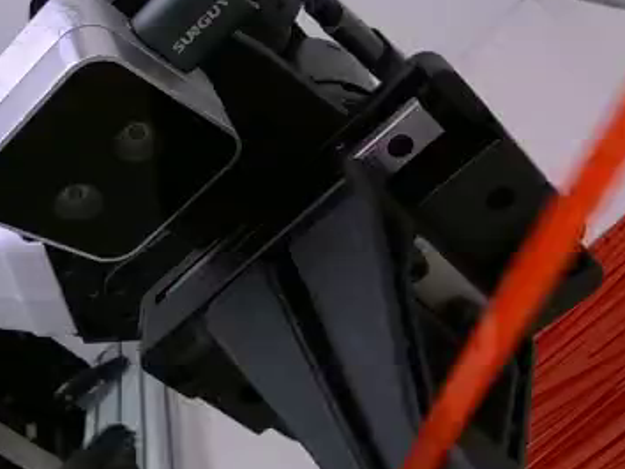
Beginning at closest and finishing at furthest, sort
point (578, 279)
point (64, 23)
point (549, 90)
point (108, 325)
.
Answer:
point (64, 23)
point (578, 279)
point (108, 325)
point (549, 90)

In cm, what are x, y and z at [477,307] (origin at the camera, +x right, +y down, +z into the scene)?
(3.7, 1.6, 15.8)

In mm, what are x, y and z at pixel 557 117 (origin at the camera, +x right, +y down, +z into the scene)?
(240, -116, 686)

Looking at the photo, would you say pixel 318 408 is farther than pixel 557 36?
No

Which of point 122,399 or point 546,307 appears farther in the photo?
point 122,399

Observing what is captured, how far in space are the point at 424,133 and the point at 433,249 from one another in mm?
28

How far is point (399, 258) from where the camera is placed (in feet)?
0.453

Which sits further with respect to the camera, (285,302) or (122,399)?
(122,399)

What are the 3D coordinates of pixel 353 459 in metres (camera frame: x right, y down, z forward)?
(0.007, 0.038, 0.120)

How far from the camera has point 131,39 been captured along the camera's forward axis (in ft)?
0.400

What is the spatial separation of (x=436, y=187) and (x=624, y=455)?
0.349m

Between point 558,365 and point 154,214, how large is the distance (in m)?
0.427

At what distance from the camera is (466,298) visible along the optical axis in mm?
156

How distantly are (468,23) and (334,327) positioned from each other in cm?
81.8

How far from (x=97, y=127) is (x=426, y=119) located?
0.073 meters

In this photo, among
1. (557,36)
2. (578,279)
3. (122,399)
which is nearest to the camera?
(578,279)

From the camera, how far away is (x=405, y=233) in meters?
0.142

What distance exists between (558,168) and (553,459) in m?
0.282

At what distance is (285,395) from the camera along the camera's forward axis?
0.134m

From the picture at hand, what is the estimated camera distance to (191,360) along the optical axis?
0.164 m

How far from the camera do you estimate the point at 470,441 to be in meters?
0.084

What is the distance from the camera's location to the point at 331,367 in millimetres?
133

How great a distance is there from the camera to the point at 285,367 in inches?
5.35
